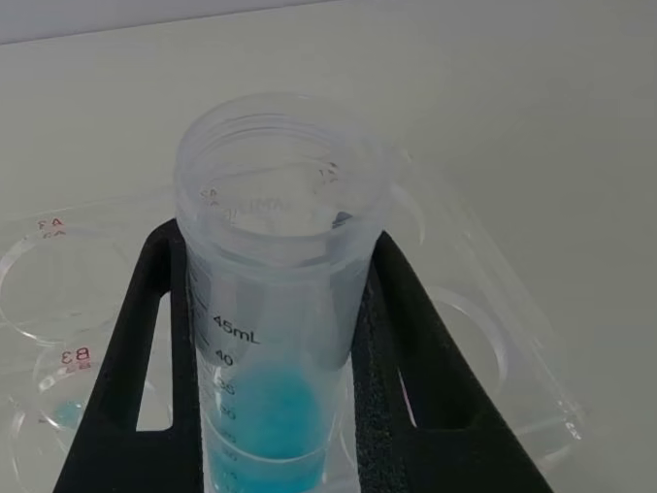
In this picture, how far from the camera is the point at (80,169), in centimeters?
The range from the camera to the point at (80,169) is 25.0 cm.
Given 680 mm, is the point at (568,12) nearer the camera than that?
Yes
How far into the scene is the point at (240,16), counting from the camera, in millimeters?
Relative to the camera, the point at (240,16) sits at a depth of 325 mm.
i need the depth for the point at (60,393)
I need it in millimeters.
The point at (60,393) appears at a camera distance of 191 mm.
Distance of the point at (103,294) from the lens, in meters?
From the lens, the point at (103,294) is about 0.216 m away.
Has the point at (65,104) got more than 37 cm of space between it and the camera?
No
